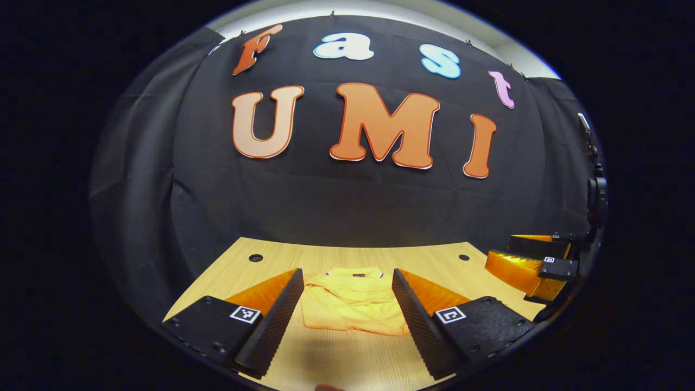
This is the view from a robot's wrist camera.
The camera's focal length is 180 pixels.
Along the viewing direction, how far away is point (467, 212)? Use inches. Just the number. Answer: 25.9
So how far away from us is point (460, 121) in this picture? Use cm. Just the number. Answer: 51.6
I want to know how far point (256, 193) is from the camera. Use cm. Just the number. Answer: 61.1
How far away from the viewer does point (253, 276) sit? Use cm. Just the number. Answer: 45.0
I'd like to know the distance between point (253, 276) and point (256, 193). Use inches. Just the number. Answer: 13.8
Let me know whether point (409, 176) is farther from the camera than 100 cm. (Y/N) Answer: N
